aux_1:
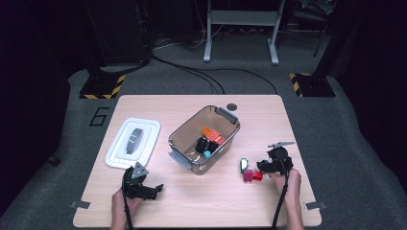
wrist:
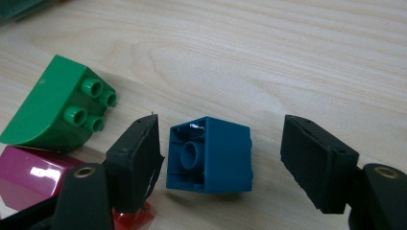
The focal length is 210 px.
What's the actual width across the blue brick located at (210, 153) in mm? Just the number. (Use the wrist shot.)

36

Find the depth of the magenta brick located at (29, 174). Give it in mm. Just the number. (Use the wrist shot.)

88

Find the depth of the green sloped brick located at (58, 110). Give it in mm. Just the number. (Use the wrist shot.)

96

